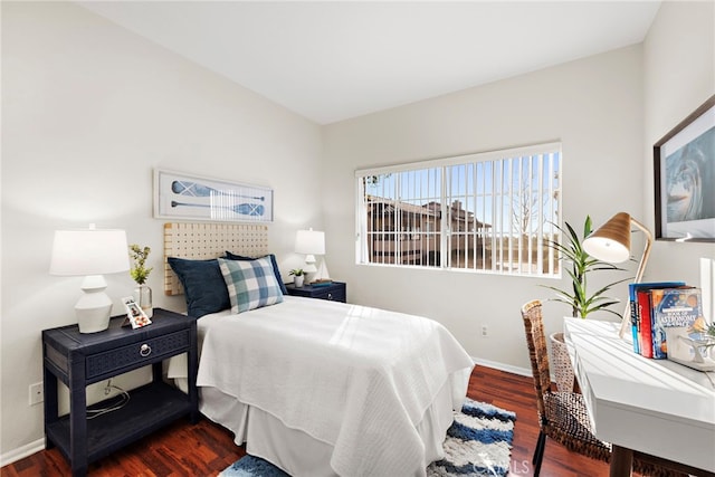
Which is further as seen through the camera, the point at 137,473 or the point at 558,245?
the point at 558,245

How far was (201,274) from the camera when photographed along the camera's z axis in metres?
2.40

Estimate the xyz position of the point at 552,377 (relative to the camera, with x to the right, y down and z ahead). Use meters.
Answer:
(1.71, 1.22, 2.70)

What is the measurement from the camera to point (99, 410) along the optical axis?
6.55ft

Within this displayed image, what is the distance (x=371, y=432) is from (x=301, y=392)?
43 cm

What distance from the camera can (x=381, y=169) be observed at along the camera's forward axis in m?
3.66

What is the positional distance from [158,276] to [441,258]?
264 centimetres

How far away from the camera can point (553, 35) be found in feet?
7.48

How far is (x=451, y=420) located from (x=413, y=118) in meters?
2.87

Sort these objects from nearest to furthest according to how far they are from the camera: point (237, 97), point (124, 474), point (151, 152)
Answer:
point (124, 474) < point (151, 152) < point (237, 97)

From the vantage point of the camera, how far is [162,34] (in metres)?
2.32

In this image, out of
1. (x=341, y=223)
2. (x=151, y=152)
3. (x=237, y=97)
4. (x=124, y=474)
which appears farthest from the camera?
(x=341, y=223)

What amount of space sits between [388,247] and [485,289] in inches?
48.0

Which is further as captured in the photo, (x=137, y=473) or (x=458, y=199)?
(x=458, y=199)

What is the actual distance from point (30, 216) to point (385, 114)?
10.4ft

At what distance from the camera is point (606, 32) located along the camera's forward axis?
7.35 ft

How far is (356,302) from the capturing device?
3861 mm

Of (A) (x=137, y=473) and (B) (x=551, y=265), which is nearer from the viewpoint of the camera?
(A) (x=137, y=473)

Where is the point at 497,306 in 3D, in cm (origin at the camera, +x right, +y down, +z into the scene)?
(133, 65, 292)

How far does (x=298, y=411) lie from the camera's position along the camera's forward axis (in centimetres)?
159

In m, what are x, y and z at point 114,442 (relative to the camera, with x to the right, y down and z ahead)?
(-1.34, 1.13, 1.70)

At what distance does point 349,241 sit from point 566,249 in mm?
2298

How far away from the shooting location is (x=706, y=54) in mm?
1394
